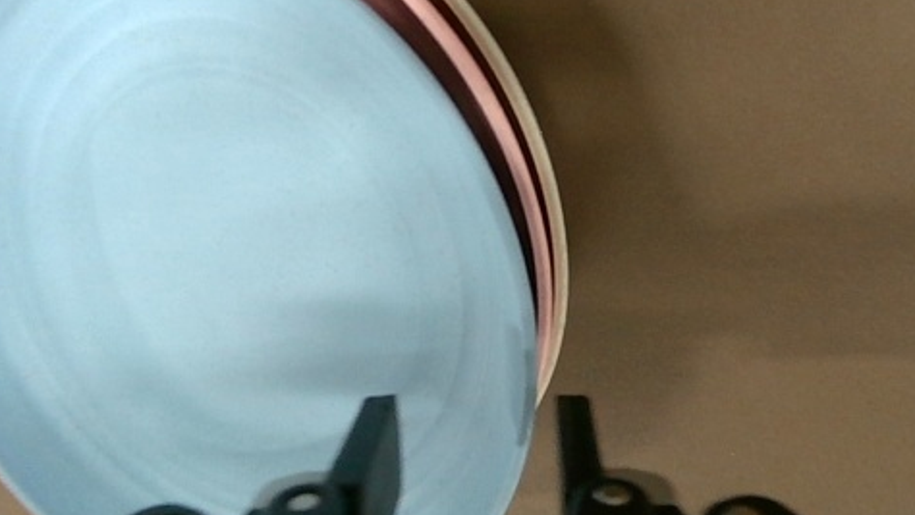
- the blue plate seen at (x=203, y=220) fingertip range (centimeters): 9.6
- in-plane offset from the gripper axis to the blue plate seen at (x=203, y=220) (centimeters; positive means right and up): (-7.6, 4.0)
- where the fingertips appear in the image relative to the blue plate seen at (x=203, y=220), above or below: below
